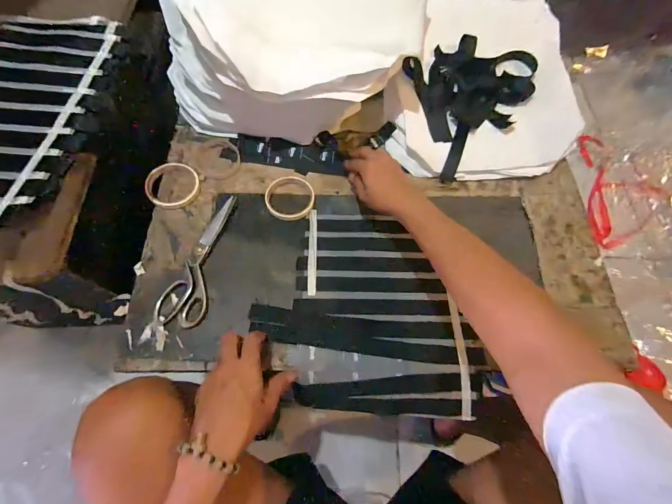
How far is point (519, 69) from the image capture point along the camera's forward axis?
2.086 ft

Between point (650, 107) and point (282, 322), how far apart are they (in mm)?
1434

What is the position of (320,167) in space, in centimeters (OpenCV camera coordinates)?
(-2.9, -16.1, 60.8)

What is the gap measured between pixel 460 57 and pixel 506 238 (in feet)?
1.290

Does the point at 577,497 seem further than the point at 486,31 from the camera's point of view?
No

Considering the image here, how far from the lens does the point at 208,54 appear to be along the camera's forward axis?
48.9 centimetres

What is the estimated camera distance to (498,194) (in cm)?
59.6

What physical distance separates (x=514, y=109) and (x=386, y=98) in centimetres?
25.3

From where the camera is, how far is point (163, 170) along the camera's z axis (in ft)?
1.904

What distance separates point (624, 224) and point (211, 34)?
3.917 ft

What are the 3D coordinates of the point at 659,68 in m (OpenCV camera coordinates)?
(1.073, -0.609, 1.065)

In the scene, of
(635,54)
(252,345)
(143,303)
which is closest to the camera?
(252,345)

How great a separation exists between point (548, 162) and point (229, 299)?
606mm

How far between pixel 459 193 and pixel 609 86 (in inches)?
42.35

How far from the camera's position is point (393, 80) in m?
0.641

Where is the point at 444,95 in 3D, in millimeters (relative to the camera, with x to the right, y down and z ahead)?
(214, -311, 637)

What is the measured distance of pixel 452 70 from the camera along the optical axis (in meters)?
0.653

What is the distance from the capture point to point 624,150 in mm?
999

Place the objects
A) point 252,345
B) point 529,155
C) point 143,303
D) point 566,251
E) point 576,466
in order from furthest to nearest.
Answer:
point 529,155 > point 566,251 > point 143,303 > point 252,345 > point 576,466

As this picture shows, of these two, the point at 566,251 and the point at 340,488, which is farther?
the point at 340,488

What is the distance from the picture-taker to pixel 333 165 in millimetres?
612

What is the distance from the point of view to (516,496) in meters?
0.409

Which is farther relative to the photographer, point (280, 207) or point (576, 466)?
point (280, 207)
